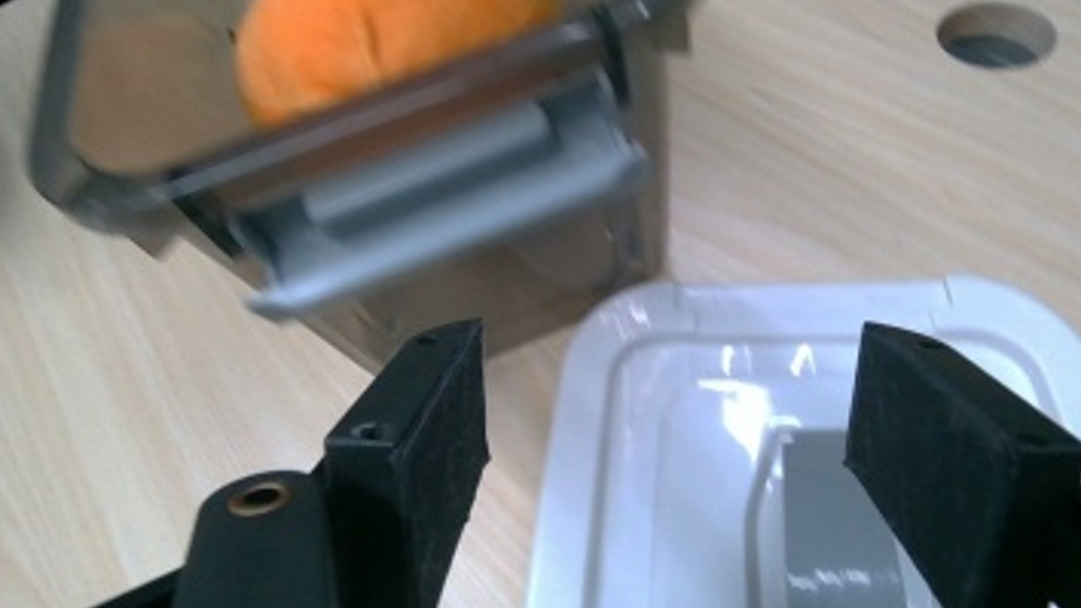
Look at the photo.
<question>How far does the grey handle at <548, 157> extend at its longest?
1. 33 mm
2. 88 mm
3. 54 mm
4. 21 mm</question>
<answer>2</answer>
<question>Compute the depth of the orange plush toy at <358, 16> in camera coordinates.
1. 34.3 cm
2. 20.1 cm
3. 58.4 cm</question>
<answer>2</answer>
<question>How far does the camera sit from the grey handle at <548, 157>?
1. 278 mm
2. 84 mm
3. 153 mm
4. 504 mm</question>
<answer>3</answer>
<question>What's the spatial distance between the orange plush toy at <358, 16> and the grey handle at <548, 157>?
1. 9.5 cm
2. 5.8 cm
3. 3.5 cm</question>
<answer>1</answer>
